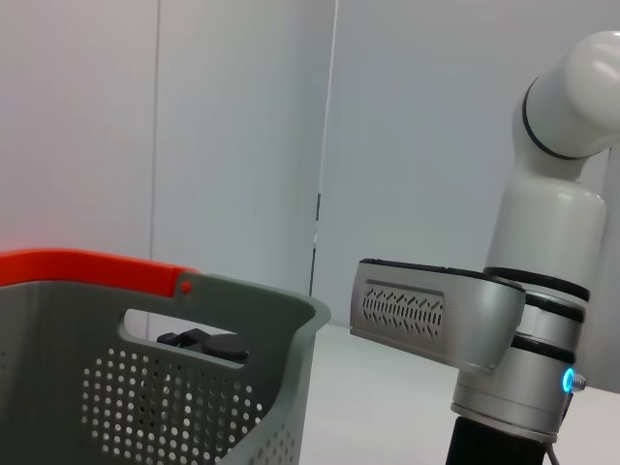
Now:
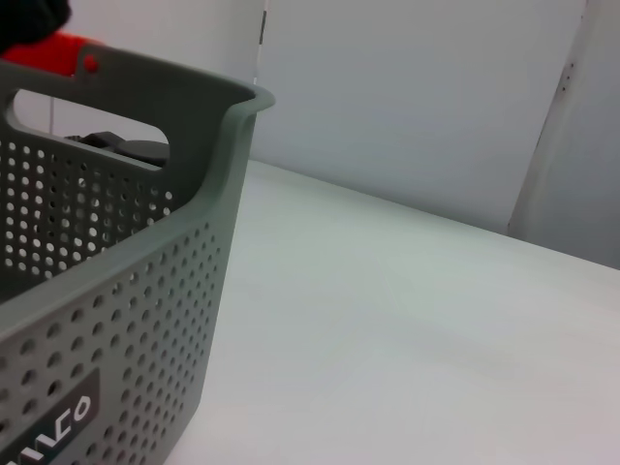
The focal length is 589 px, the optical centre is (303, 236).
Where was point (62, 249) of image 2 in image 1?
[161, 438]
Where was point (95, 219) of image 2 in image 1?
[188, 411]
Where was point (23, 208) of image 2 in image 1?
[130, 404]
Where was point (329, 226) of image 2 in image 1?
[392, 387]
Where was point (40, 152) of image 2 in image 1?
[145, 357]
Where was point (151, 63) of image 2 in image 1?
[233, 285]
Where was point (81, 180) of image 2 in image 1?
[178, 379]
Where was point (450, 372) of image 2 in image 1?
out of view
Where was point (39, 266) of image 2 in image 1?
[141, 454]
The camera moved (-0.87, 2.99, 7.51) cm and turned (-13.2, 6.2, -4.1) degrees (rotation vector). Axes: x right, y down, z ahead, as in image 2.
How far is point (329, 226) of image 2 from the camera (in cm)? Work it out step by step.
In image 1: (392, 387)
Lens distortion: small
Corrected for the turn = (392, 387) rotated by (13.2, -6.2, 4.1) degrees = (320, 251)
Parallax in y = 251 − 226 = 25 px
Pixels from centre = 251 − 236 = 15 px
Depth = (focal length × move down − pixels from centre × move ahead) ÷ parallax = (589 × 2.99 − 15 × 7.51) ÷ 25 = (1761.11 − 112.65) ÷ 25 = 1648.46 ÷ 25 = 65.9 cm
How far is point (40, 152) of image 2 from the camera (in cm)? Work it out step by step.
In image 1: (145, 357)
Lens distortion: small
Corrected for the turn = (145, 357) rotated by (13.2, -6.2, 4.1) degrees = (74, 207)
Parallax in y = 207 − 152 = 55 px
Pixels from centre = 207 − 236 = -29 px
Depth = (focal length × move down − pixels from centre × move ahead) ÷ parallax = (589 × 2.99 − (-29) × 7.51) ÷ 55 = (1761.11 − (-217.79)) ÷ 55 = 1978.9 ÷ 55 = 36.0 cm
